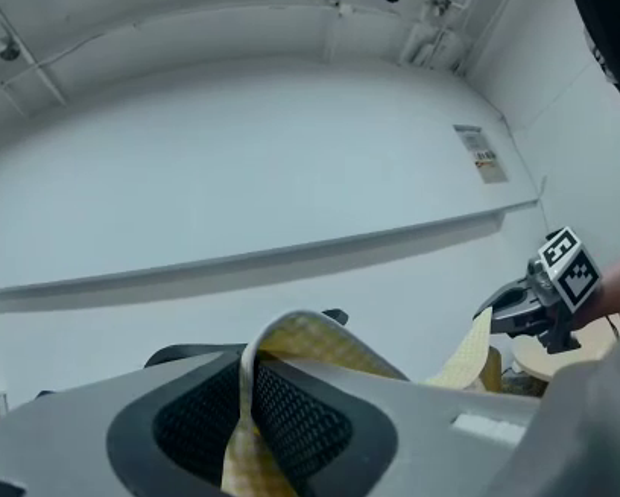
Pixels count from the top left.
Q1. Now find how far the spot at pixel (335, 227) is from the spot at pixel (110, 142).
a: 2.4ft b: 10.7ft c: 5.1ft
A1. c

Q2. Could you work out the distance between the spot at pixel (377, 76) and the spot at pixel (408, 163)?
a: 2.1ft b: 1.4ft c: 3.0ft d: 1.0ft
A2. c

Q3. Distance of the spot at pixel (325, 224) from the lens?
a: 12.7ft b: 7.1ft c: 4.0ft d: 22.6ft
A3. c

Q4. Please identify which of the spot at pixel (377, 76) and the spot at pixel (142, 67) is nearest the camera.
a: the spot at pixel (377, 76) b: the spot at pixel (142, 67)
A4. b

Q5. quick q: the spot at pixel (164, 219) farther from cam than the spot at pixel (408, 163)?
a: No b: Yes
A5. a

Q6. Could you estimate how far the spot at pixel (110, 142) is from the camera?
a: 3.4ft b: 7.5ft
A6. a

